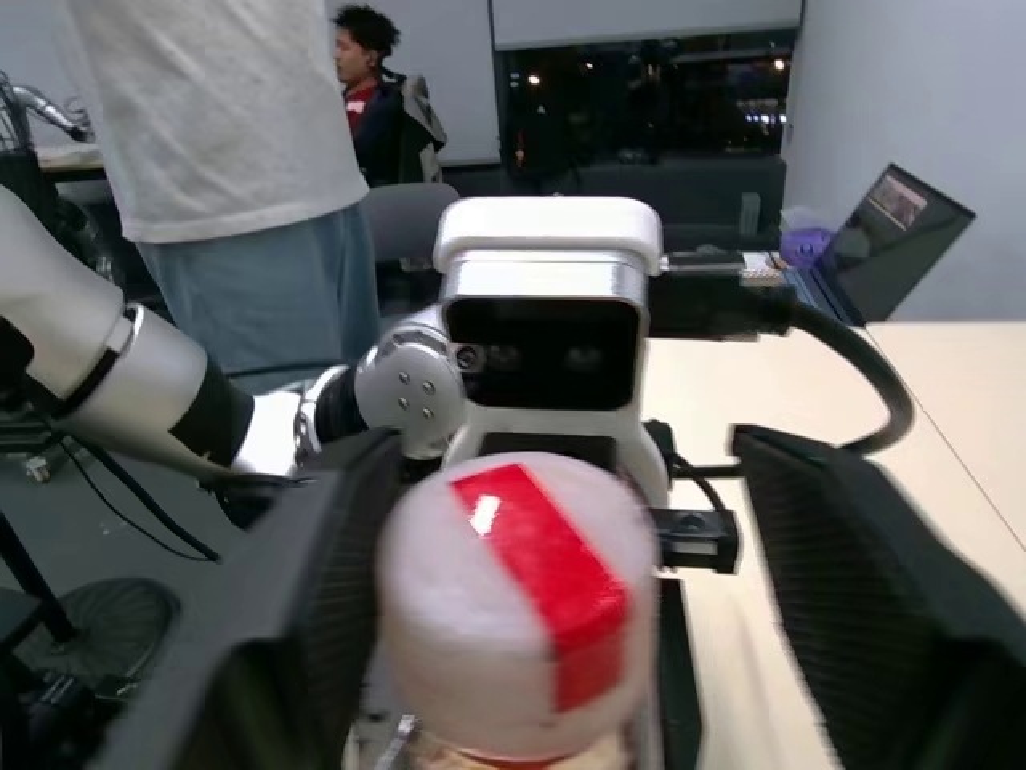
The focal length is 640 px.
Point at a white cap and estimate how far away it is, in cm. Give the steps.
Location: (518, 557)
Opposite edges: (380, 606), (654, 606)
Size in the image = 654 - 380 = 274 px
Real size: about 3.5 cm
Depth = focal length * real size / size in the image = 640 * 3.5 / 274 = 8.2 cm
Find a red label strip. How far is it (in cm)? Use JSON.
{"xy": [579, 597], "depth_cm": 7.7}
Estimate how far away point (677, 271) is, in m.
0.130
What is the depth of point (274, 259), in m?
0.855
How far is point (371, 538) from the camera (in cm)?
8.4
